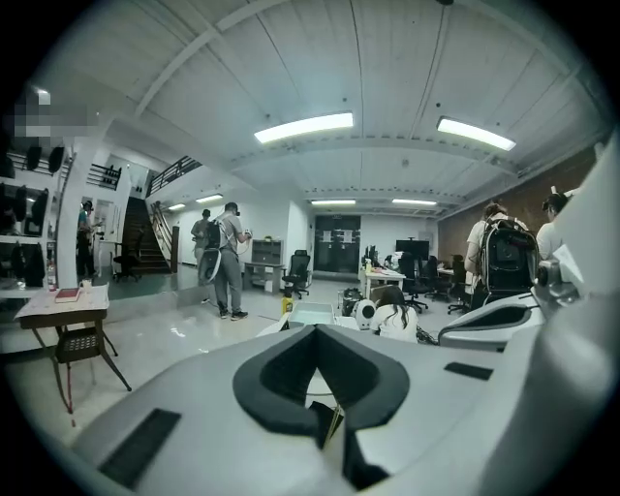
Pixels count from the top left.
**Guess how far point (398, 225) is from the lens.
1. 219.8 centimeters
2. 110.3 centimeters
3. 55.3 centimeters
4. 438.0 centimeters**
4

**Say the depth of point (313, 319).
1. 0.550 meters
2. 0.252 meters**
1

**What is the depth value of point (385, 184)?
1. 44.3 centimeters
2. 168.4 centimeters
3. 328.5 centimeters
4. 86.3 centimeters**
3

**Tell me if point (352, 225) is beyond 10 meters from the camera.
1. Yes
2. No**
2

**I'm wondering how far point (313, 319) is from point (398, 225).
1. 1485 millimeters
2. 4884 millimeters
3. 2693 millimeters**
2

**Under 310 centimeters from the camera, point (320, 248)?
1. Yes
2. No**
2

